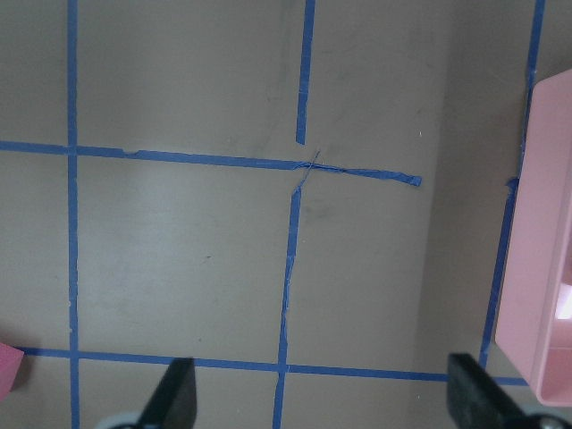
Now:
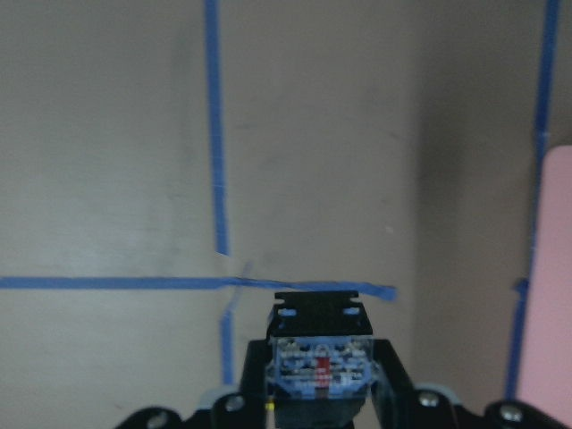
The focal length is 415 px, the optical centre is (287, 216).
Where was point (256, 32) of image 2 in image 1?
out of view
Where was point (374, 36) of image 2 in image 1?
out of view
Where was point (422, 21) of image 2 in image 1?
out of view
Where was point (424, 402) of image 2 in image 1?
on the gripper
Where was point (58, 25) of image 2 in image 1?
out of view
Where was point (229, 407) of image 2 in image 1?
on the gripper
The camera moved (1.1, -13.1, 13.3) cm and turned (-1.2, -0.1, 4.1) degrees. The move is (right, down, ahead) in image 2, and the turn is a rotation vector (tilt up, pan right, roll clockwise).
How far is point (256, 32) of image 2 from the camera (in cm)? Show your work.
Same point in image 1: out of view, so can't triangulate
Depth by eye ≈ 27.7 cm
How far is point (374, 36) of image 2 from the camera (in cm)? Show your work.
Same point in image 1: out of view, so can't triangulate
Depth by eye ≈ 27.8 cm
